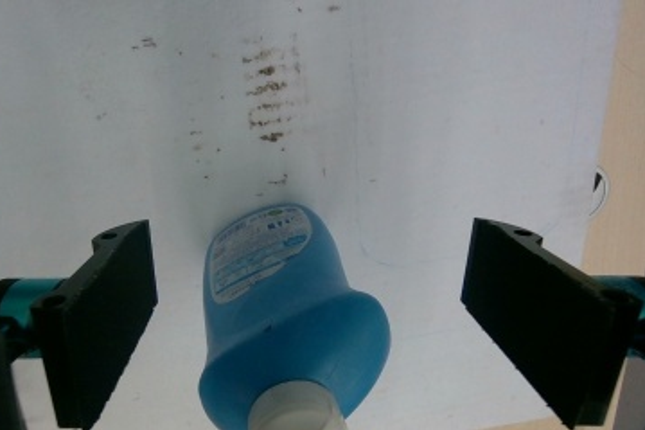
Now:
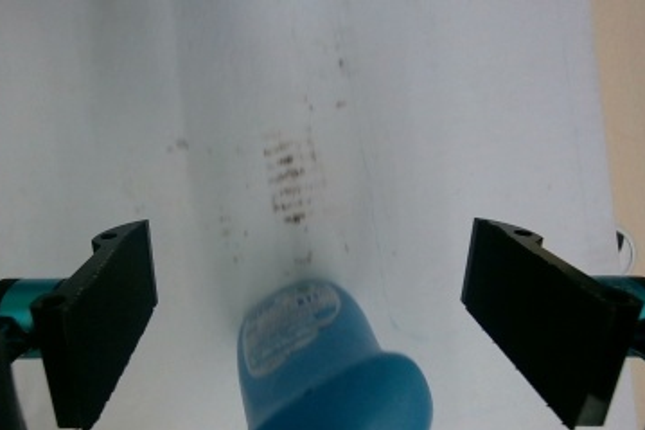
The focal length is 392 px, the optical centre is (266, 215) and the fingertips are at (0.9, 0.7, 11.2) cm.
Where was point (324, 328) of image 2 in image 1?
[291, 258]
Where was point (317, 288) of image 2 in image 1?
[289, 213]
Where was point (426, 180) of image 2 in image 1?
[417, 107]
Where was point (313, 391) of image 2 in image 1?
[273, 328]
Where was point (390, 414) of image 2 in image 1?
[347, 352]
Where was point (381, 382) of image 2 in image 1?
[342, 322]
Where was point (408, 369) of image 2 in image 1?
[371, 309]
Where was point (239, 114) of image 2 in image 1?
[217, 9]
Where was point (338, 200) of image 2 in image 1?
[320, 120]
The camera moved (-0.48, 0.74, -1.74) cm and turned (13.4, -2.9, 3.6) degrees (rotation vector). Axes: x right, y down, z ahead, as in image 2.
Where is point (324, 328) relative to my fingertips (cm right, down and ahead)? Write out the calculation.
Match in image 1: (291, 258)
Lens distortion: small
Corrected for the turn = (291, 258) rotated by (-13.4, 2.9, -3.6) degrees = (319, 353)
Disparity in y = 353 - 328 = 25 px
Pixels from centre = 353 - 215 = 138 px
Depth = (focal length · move down - pixels from centre · move ahead) / disparity = (392 · 0.74 - 138 · (-1.74)) / 25 = (290.08 - (-240.12)) / 25 = 530.2 / 25 = 21.2 cm
Right of the camera = (x - centre x) · depth / focal length = (324 - 266) · 21.2 / 392 = 3.1 cm
Down from the camera = (y - centre y) · depth / focal length = (328 - 215) · 21.2 / 392 = 6.1 cm
Offset = (right, down, depth) - fingertips = (3.1, 6.1, 21.2) - (0.9, 0.7, 11.2) = (2.2, 5.4, 10.0) cm
Would the fingertips close on that exact spot? no
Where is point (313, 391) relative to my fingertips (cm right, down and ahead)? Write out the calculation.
Match in image 1: (273, 328)
Lens distortion: small
Corrected for the turn = (273, 328) rotated by (-13.4, 2.9, -3.6) degrees = (306, 436)
Disparity in y = 436 - 391 = 45 px
Pixels from centre = 436 - 215 = 221 px
Depth = (focal length · move down - pixels from centre · move ahead) / disparity = (392 · 0.74 - 221 · (-1.74)) / 45 = (290.08 - (-384.54)) / 45 = 674.62 / 45 = 15.0 cm
Right of the camera = (x - centre x) · depth / focal length = (313 - 266) · 15.0 / 392 = 1.8 cm
Down from the camera = (y - centre y) · depth / focal length = (391 - 215) · 15.0 / 392 = 6.7 cm
Offset = (right, down, depth) - fingertips = (1.8, 6.7, 15.0) - (0.9, 0.7, 11.2) = (0.9, 6.0, 3.8) cm
Would the fingertips close on that exact spot? no
